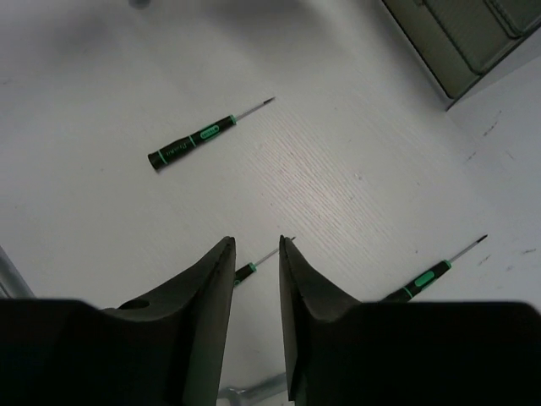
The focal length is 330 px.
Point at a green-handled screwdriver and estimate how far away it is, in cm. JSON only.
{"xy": [164, 156], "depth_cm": 34.1}
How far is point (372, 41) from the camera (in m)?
0.361
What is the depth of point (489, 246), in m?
0.322
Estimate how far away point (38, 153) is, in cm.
36.3
